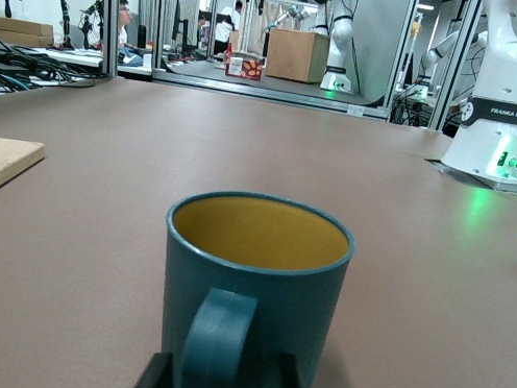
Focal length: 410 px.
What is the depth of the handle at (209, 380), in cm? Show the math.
True size ≈ 1.6 cm
Opposite edges: (181, 375), (234, 385)
Size in the image = √((234 - 181)² + (385 - 375)²) = 54 px
Depth = focal length × true size / size in the image = 410 × 1.6 / 54 = 12.1 cm
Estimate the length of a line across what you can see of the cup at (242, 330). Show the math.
True size ≈ 6.7 cm
Opposite edges: (162, 327), (326, 334)
Size in the image = √((326 - 162)² + (334 - 327)²) = 164 px
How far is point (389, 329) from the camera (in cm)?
27.6
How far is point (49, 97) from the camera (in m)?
0.877
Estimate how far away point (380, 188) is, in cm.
60.9
